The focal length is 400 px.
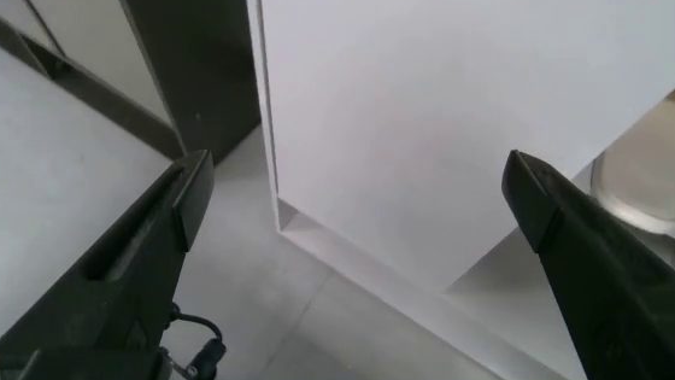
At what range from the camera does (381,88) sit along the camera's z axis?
0.925 feet

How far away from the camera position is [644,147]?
392 millimetres

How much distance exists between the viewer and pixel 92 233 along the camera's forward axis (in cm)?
70.0

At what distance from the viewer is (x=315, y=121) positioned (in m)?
0.35

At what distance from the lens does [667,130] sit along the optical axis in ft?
1.31

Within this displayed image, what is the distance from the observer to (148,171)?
0.76 meters

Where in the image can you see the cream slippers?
(662, 165)

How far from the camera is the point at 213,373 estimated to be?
598mm
